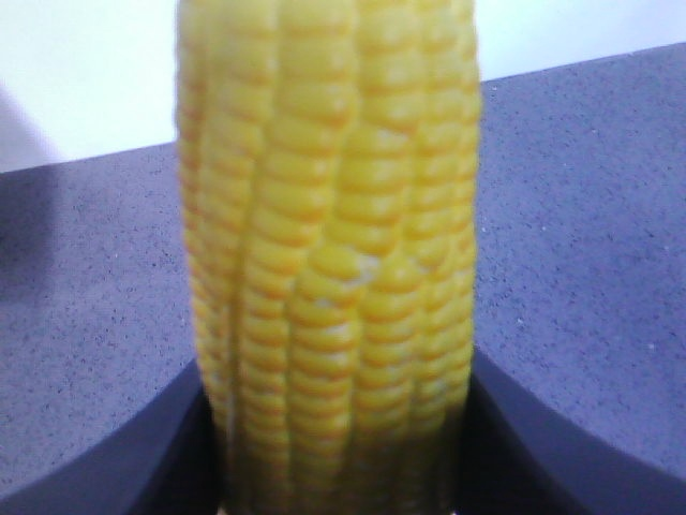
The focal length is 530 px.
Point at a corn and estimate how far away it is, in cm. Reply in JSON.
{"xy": [327, 115], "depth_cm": 7.2}
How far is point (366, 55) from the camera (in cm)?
7.0
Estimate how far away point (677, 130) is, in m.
0.473
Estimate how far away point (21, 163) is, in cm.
55.5
